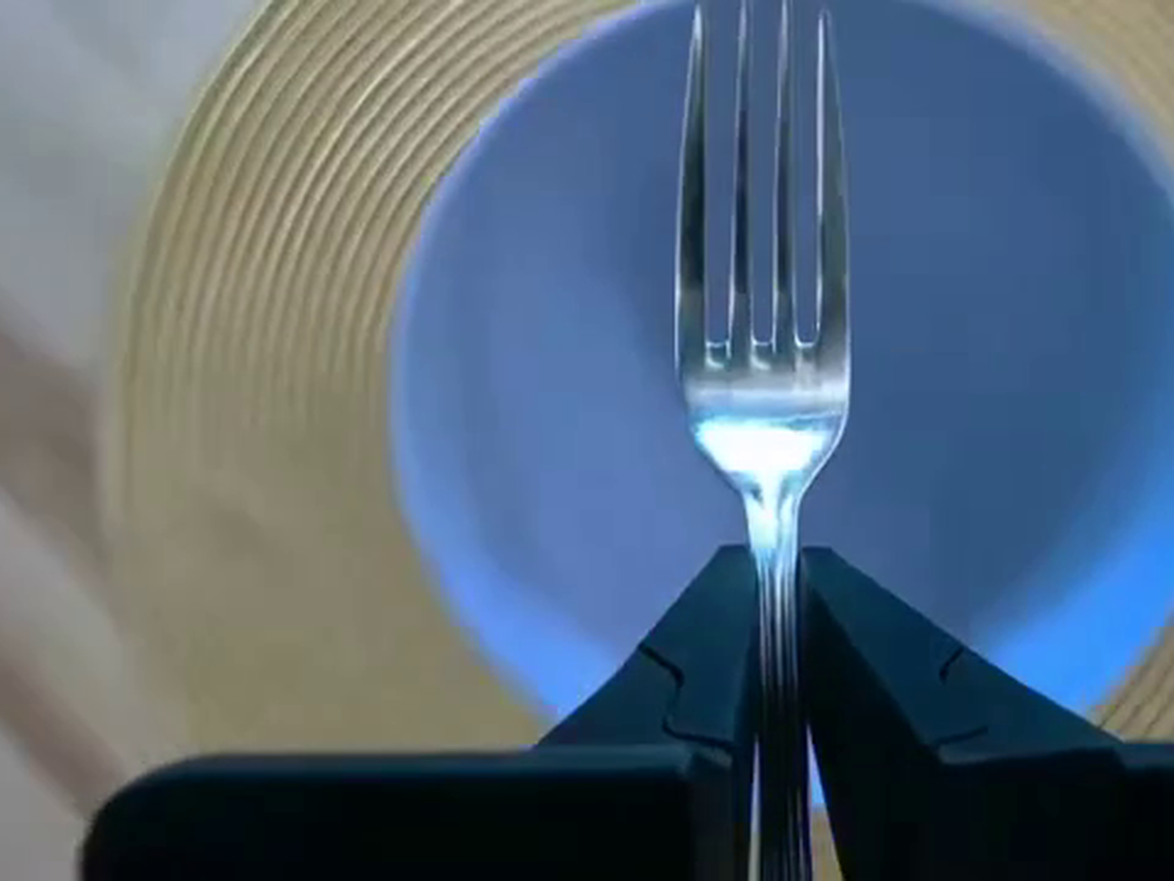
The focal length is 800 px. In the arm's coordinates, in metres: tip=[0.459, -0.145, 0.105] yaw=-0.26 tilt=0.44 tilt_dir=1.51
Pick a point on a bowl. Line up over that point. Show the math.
Bowl: at (1016, 490)
Where the gripper would land: (783, 540)
Offset right in the picture ~ 0.051 m
Offset up in the picture ~ 0.012 m
Picture right, in the arm's axes = (cos(yaw), sin(yaw)) = (cos(-0.26), sin(-0.26)) = (0.966, -0.257)
Picture up, in the arm's axes = (-sin(yaw), cos(yaw)) = (0.257, 0.966)
Move = offset right * picture right + offset up * picture up = 0.051 * (0.966, -0.257) + 0.012 * (0.257, 0.966) = (0.052, -0.002) m
Target = tip + move = (0.459, -0.145) + (0.052, -0.002) = (0.511, -0.147) m
Length of the move = sqrt(0.052**2 + (-0.002)**2) = 0.052 m
Already lined up (within 0.02 m)? 0.052 >= 0.02, so no
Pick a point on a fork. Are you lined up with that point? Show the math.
Fork: at (764, 392)
Where the gripper would land: (783, 540)
Offset right in the picture ~ -0.003 m
Offset up in the picture ~ 0.025 m
Picture right, in the arm's axes = (cos(yaw), sin(yaw)) = (cos(-0.26), sin(-0.26)) = (0.966, -0.257)
Picture up, in the arm's axes = (-sin(yaw), cos(yaw)) = (0.257, 0.966)
Move = offset right * picture right + offset up * picture up = -0.003 * (0.966, -0.257) + 0.025 * (0.257, 0.966) = (0.004, 0.025) m
Target = tip + move = (0.459, -0.145) + (0.004, 0.025) = (0.463, -0.120) m
Length of the move = sqrt(0.004**2 + 0.025**2) = 0.025 m
Lined up (within 0.02 m)? 0.025 >= 0.02, so no
